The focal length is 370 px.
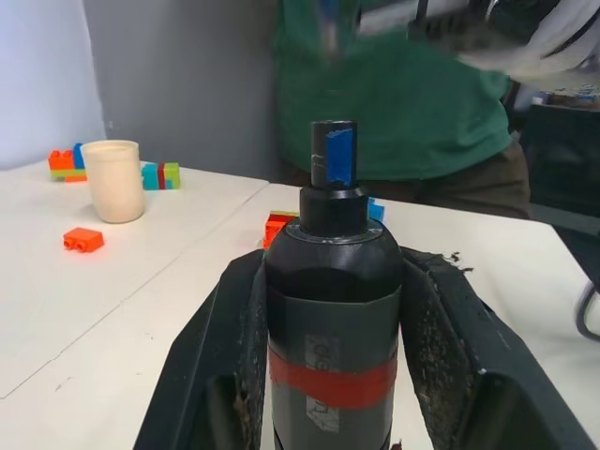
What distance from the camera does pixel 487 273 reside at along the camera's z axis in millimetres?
376

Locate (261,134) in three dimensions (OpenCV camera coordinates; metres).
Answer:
(-0.082, -0.197, 0.787)

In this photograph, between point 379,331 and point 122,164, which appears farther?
point 122,164

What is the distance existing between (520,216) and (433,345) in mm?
647

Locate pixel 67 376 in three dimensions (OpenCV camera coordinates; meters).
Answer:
(-0.151, 0.097, 0.237)

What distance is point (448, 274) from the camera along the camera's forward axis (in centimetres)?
7.6

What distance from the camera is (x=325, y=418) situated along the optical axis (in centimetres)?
8.6

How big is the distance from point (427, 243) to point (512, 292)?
0.11 metres

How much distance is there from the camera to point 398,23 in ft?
0.52

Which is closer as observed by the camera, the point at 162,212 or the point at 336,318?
the point at 336,318

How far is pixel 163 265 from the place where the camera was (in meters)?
0.36

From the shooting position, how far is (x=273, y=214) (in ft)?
1.34

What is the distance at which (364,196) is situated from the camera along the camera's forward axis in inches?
3.26

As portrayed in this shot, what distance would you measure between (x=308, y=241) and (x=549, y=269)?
410 mm

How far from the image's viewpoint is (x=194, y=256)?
15.17 inches

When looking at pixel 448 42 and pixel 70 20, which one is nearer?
pixel 448 42

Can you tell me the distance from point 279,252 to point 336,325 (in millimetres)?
20
